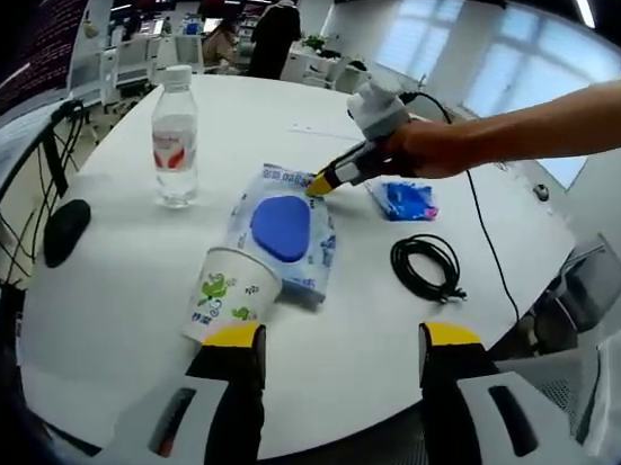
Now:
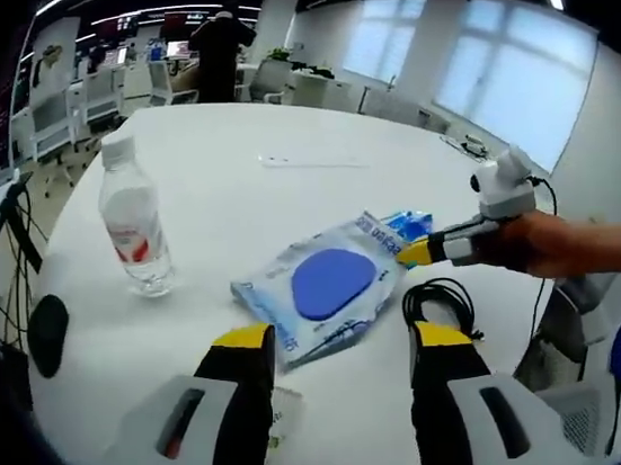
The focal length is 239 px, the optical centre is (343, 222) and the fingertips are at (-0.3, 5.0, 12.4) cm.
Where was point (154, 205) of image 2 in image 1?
[196, 127]
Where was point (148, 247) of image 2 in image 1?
[183, 156]
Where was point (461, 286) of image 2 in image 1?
[448, 244]
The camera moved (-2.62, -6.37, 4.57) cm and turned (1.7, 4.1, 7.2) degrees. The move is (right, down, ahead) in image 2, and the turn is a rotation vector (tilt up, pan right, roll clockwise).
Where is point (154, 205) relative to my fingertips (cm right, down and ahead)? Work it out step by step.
Same point in image 1: (196, 127)
Lens distortion: too large to triangulate
Depth ≈ 16.2 cm
Right of the camera ≈ -16.6 cm
Down from the camera ≈ -1.5 cm
From the fingertips = (right, down, depth) - fingertips = (-16.6, -1.5, 16.2) - (-0.3, 5.0, 12.4) = (-16.3, -6.5, 3.8) cm
Is that point where the fingertips would close? no
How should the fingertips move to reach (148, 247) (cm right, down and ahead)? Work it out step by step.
Same point in image 1: (183, 156)
Lens distortion: too large to triangulate
Depth ≈ 15.4 cm
Right of the camera ≈ -16.8 cm
Down from the camera ≈ 2.1 cm
From the fingertips = (right, down, depth) - fingertips = (-16.8, 2.1, 15.4) - (-0.3, 5.0, 12.4) = (-16.5, -2.9, 3.0) cm
Is that point where the fingertips would close? no
